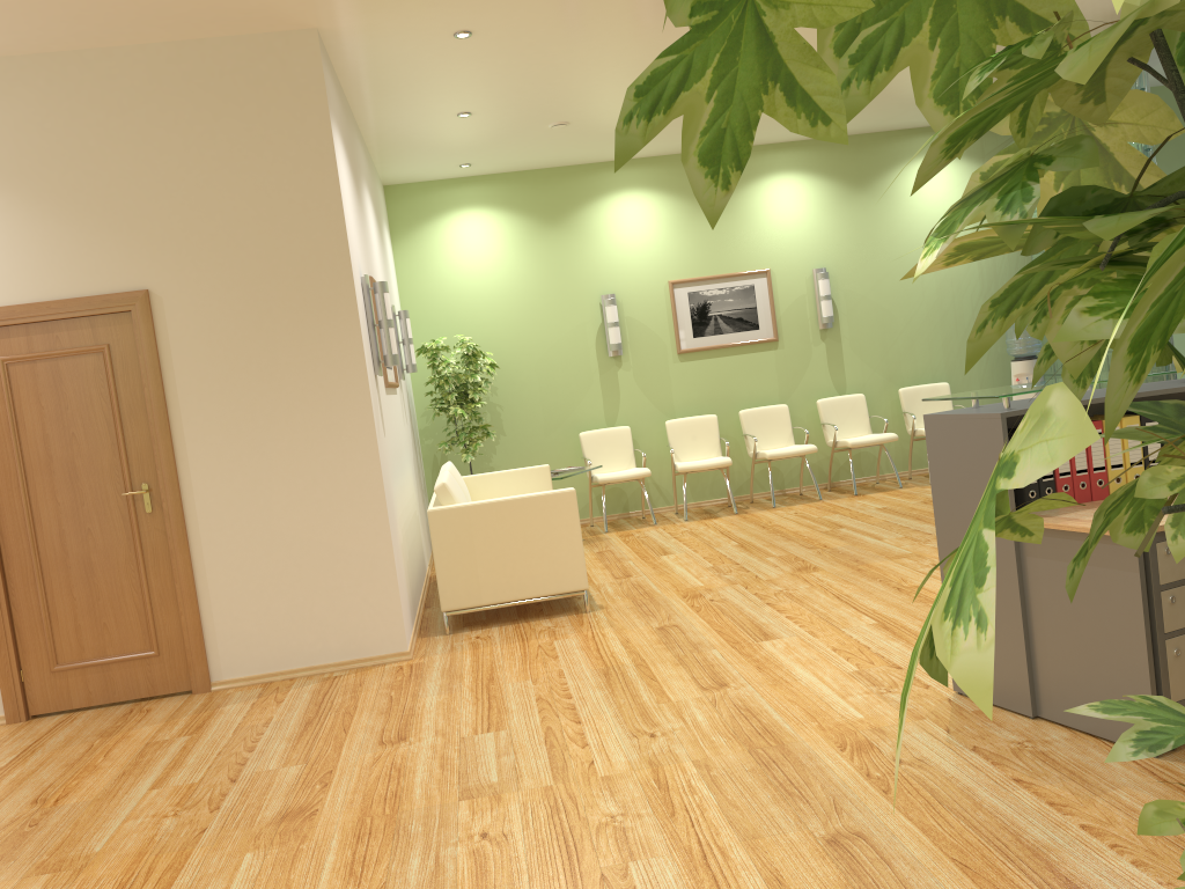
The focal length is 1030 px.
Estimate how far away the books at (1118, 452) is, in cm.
375.5
